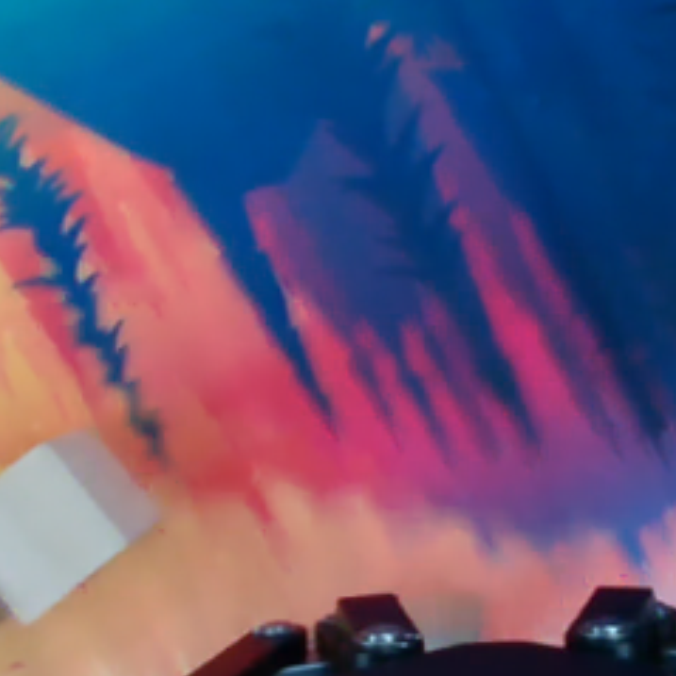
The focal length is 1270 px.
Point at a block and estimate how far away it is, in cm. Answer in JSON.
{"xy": [60, 513], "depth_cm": 29.1}
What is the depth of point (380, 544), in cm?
32.1
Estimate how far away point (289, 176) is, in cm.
31.8
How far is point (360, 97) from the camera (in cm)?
31.7
